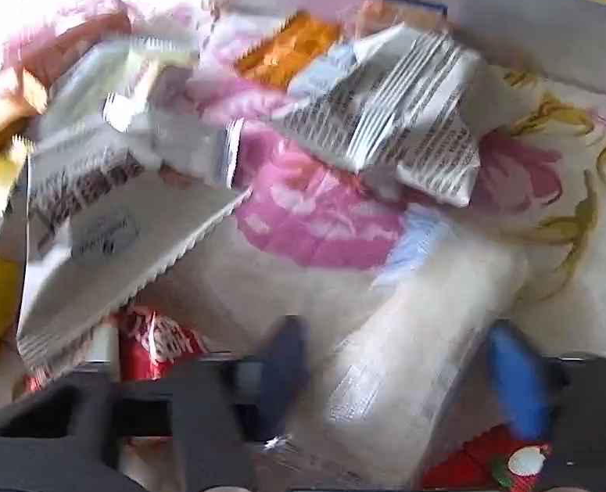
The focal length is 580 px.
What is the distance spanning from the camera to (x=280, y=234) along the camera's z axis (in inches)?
8.04

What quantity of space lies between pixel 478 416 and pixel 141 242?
4.17 inches

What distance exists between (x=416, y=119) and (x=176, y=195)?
0.257 ft

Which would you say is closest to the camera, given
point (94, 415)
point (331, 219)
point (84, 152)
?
point (94, 415)

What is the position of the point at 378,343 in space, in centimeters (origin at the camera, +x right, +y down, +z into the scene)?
(1.7, 2.3, 13.7)

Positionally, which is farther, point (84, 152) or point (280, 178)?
point (280, 178)

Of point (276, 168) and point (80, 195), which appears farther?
point (276, 168)

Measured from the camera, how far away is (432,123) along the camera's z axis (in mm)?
179

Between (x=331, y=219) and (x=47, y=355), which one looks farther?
(x=331, y=219)

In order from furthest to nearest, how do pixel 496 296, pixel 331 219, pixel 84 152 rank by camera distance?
1. pixel 331 219
2. pixel 84 152
3. pixel 496 296

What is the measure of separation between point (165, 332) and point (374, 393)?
0.189 ft

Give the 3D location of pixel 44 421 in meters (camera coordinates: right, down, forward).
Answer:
(-0.041, 0.028, 0.082)

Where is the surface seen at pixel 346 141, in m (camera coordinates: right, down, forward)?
(0.013, -0.033, 0.181)

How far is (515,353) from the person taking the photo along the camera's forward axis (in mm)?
104

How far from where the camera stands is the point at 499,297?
14.4cm

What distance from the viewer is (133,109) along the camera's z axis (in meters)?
0.235

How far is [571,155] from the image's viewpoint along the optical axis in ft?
0.704

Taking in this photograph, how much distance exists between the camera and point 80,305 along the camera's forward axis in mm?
151

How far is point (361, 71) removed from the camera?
0.186m

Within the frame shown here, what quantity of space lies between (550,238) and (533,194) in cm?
2.1

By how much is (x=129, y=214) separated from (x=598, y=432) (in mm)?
131

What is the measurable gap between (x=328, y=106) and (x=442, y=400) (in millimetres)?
101

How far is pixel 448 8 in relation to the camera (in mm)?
240
